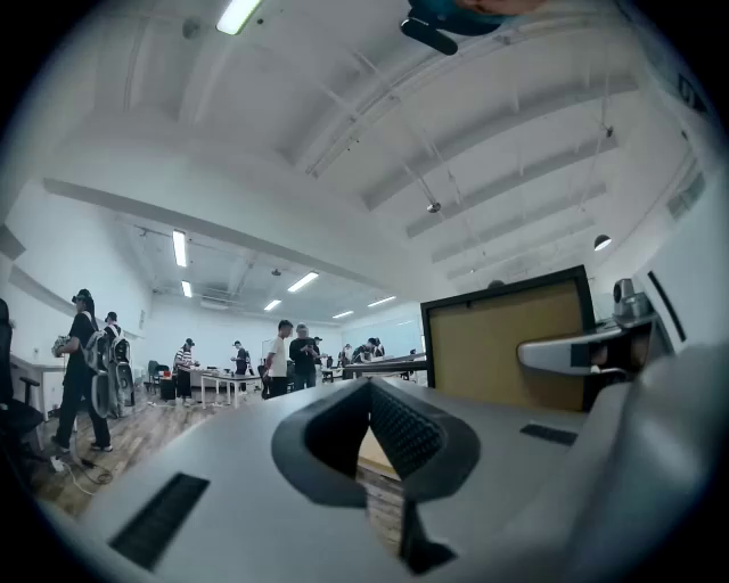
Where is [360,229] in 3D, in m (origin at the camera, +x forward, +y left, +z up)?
(2.628, 0.058, 0.982)

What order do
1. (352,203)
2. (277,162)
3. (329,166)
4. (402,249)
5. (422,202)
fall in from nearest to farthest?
(277,162) → (329,166) → (352,203) → (422,202) → (402,249)

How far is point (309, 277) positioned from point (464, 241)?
4.267 m

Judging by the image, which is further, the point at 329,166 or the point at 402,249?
the point at 402,249

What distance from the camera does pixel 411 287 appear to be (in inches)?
134.24

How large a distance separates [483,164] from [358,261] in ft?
9.245

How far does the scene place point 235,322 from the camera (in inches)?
212.79

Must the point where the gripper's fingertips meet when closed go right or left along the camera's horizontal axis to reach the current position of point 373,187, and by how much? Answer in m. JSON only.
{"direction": "right", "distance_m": 0.144}

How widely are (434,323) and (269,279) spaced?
5.869 m

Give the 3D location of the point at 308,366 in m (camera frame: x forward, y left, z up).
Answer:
(2.719, 0.954, -1.278)

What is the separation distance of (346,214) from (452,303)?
2595 millimetres

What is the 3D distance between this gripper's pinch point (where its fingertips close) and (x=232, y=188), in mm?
2017

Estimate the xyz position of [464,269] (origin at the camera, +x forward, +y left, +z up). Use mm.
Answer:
(5506, -3502, 773)

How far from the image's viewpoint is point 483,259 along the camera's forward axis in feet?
16.616

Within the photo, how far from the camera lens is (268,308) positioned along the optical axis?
5372mm

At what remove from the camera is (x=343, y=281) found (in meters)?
5.860

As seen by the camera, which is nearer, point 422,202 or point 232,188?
point 232,188

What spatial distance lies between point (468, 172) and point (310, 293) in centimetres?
594.2

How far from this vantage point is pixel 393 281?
292.7 centimetres

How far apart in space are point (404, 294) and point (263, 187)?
2836 millimetres

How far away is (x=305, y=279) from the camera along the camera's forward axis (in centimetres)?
377.6

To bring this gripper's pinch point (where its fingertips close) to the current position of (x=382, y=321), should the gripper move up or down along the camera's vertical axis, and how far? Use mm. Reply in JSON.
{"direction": "down", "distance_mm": 1075}

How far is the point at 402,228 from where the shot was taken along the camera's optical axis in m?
3.885

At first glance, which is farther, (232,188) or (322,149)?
(322,149)

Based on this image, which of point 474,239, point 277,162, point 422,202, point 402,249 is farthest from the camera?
point 474,239

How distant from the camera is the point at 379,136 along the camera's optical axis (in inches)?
71.63

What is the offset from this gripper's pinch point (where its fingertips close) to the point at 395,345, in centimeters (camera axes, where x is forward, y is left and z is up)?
(579.4, -111.8, -188.4)
